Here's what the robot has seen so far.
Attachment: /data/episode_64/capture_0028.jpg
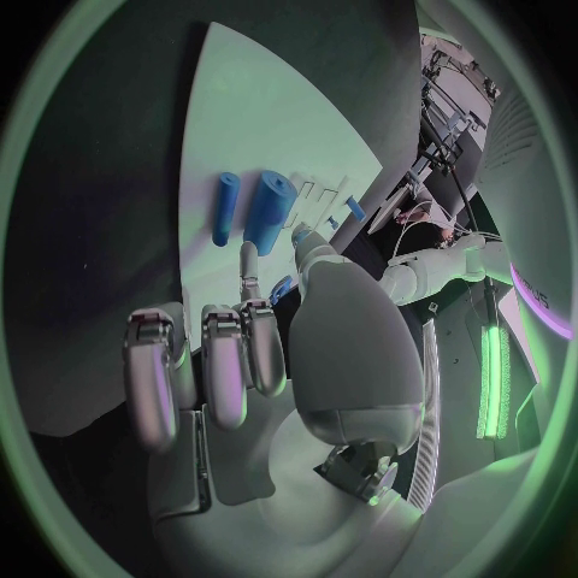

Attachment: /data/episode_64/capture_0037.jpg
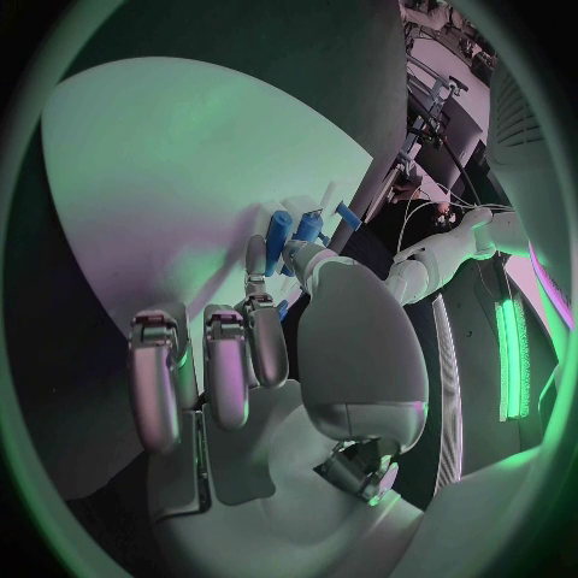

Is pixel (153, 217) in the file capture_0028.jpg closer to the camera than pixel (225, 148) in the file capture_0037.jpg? No
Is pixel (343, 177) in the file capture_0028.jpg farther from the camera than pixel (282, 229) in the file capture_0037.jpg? Yes
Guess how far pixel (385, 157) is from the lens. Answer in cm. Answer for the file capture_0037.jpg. 34.1
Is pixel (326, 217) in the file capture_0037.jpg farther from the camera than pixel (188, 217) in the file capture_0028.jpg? Yes
